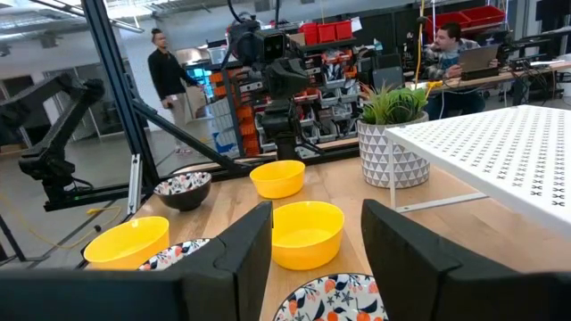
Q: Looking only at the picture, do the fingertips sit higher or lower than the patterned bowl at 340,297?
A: The fingertips are higher in the picture.
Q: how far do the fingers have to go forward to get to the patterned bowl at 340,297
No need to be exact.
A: Roughly 11 cm ahead of the tips.
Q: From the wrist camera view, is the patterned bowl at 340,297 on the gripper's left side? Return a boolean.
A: False
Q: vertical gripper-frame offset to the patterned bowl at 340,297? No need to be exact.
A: Estimate: 15 cm down.
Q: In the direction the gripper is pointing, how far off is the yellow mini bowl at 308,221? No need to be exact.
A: 29 cm forward.
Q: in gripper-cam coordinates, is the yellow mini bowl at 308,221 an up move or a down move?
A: Camera frame says down.
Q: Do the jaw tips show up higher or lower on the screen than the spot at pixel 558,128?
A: The jaw tips are lower in the camera image.
